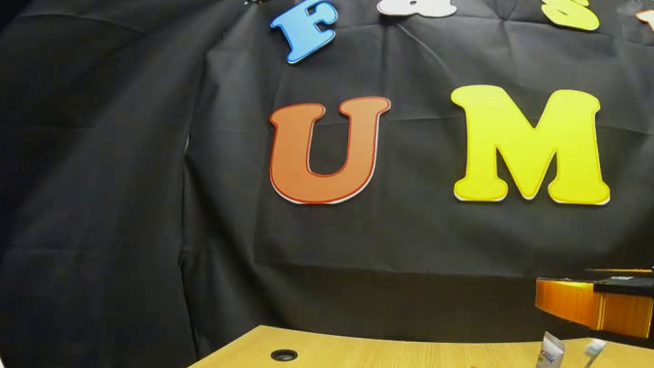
Input: Point <512, 274> is how far from the camera (meters)?
Output: Point <512, 274> sits about 0.497 meters away.
Input: I need the actual distance from point <651, 192> to point <495, 132>, not the on-screen one. Answer in meters.
Output: Around 0.406 meters, point to point.
Input: Of point <185, 299> and point <495, 132>, which has the smaller depth?
Output: Point <495, 132>, it seems.
Input: How far apart are point <187, 88> and point <520, 279> in real space, point to point (meters)?
Output: approx 0.931 meters
Input: Check: point <520, 279> nearer than 0.38 meters to camera?
Output: no
Input: When you look at this picture and think about how far things are from the camera, which would you say is nearer, point <187, 88> or point <651, 192>?
Output: Should be point <651, 192>.
Input: how far is it point <512, 274> to point <185, 299>
Answer in meters.
Output: 0.742 meters
